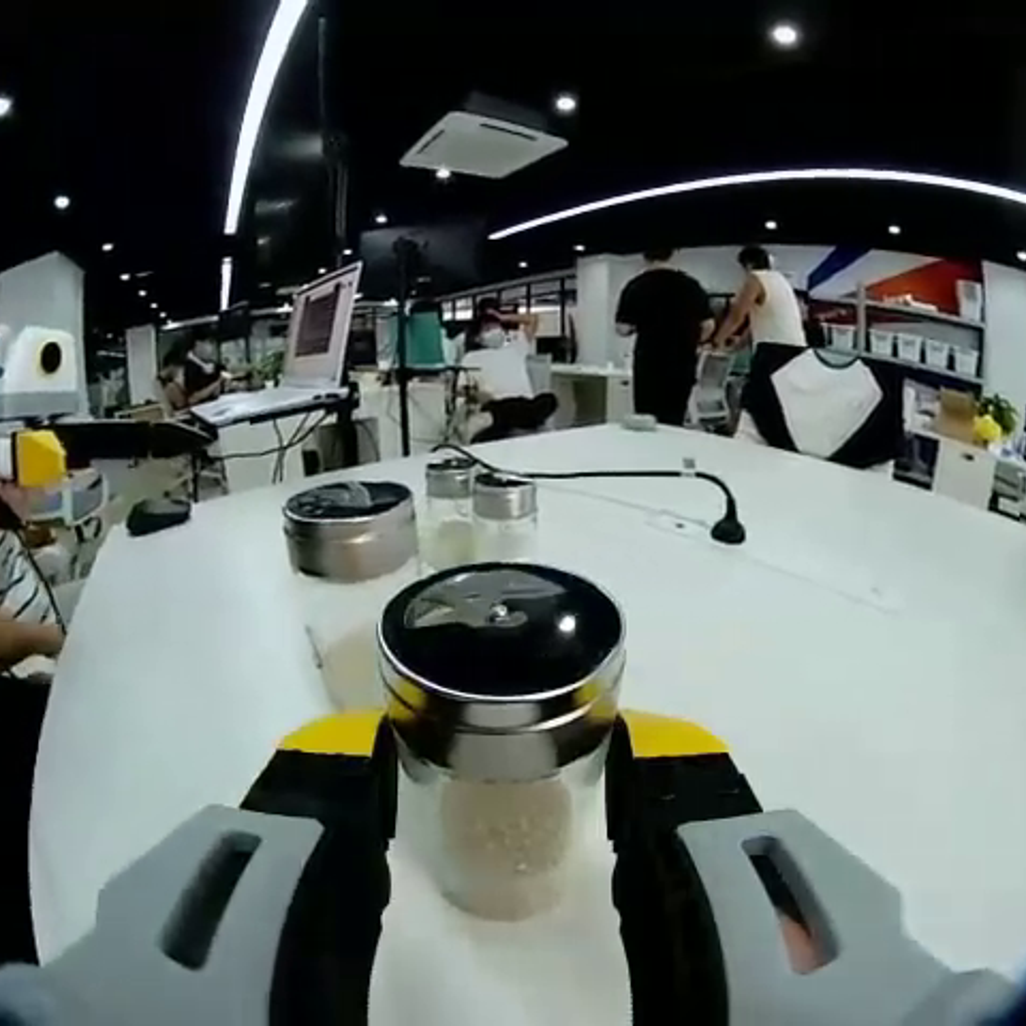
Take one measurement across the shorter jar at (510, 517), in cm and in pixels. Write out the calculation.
Physical size ≈ 4.2 cm
Opposite edges: (473, 517), (535, 517)
Size in pixels = 535 − 473 = 62 px
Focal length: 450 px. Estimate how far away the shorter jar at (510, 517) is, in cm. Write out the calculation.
Distance = focal length × physical size ÷ size in pixels = 450 × 4.2 ÷ 62 = 30.5 cm
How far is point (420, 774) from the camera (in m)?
0.088
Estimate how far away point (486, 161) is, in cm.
265.7
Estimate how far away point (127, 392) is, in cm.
430.4
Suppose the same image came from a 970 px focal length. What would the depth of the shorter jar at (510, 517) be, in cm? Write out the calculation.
Distance = focal length × physical size ÷ size in pixels = 970 × 4.2 ÷ 62 = 65.7 cm
